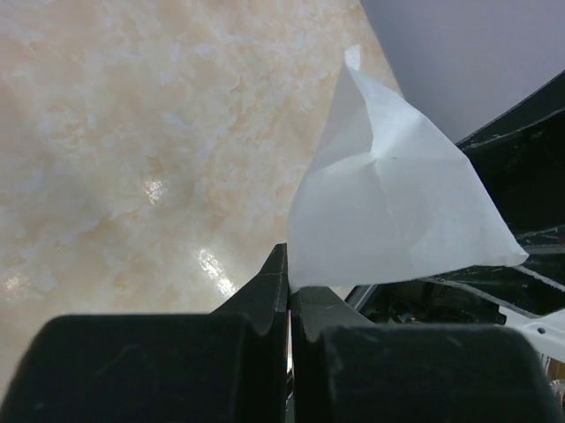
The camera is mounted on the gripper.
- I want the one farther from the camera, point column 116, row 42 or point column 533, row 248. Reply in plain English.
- Looking at point column 116, row 42 and point column 533, row 248, the one further back is point column 116, row 42.
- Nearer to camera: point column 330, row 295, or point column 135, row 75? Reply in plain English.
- Of the two, point column 330, row 295 and point column 135, row 75, the one nearest the camera is point column 330, row 295.
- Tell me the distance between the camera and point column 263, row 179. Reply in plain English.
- The image puts point column 263, row 179 at a depth of 40.8 cm.
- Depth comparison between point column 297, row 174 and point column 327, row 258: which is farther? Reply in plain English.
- When point column 297, row 174 and point column 327, row 258 are compared by camera distance, the farther is point column 297, row 174.
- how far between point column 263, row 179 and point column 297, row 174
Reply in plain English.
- Point column 263, row 179 and point column 297, row 174 are 5.1 cm apart.
